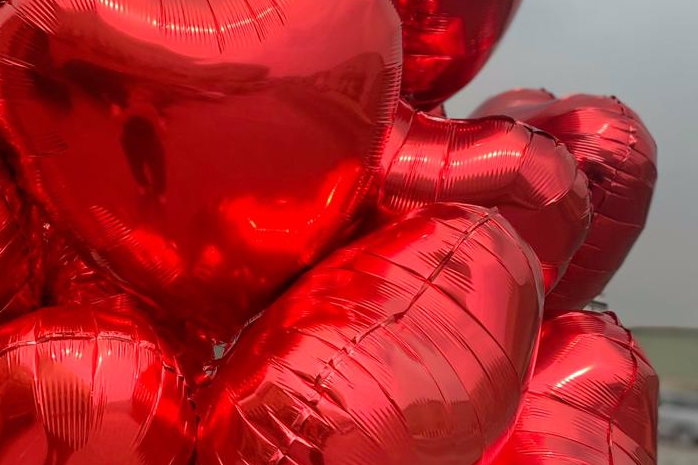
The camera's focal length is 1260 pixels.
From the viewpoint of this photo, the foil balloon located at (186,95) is 1.10 m away.
